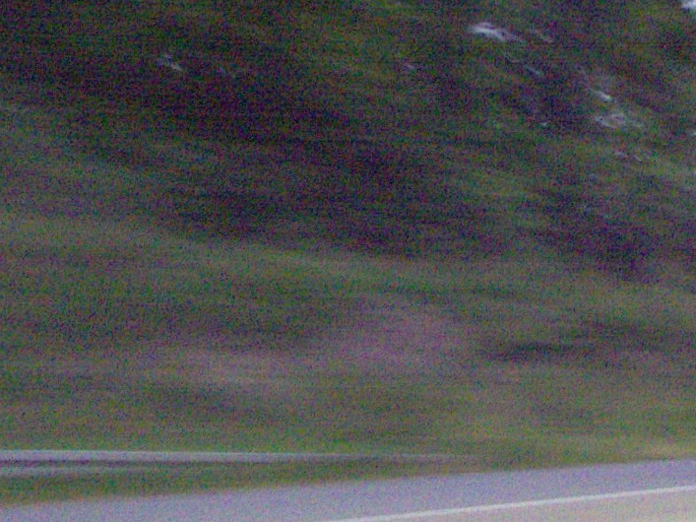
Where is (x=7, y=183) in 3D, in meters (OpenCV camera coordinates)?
(-5.93, -1.25, 19.42)

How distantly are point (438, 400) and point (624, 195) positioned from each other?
13256mm

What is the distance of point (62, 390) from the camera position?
1430 cm

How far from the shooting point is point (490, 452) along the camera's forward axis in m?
15.0

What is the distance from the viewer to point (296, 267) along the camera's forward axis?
1880 cm

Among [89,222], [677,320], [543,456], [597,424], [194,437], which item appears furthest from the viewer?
[677,320]

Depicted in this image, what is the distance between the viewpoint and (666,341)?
69.8ft

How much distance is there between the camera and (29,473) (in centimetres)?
1186

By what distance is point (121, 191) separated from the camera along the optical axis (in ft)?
66.5

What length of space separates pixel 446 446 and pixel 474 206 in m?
10.8

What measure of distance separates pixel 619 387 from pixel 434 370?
435 centimetres

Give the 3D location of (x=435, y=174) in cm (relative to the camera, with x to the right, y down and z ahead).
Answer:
(218, -201, 2415)

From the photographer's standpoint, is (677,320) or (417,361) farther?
(677,320)

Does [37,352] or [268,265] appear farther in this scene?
[268,265]

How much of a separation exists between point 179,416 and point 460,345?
6.10 meters

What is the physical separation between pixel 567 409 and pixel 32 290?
9.18 meters

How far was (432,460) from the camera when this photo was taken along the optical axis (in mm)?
14446

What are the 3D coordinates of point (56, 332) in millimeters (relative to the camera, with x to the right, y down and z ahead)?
(-4037, 1036, 15031)

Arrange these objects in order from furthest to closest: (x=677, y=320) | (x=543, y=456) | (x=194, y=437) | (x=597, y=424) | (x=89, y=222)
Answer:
(x=677, y=320), (x=89, y=222), (x=597, y=424), (x=543, y=456), (x=194, y=437)

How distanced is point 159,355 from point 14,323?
6.42 ft

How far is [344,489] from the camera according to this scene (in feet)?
41.0

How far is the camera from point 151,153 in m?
23.6
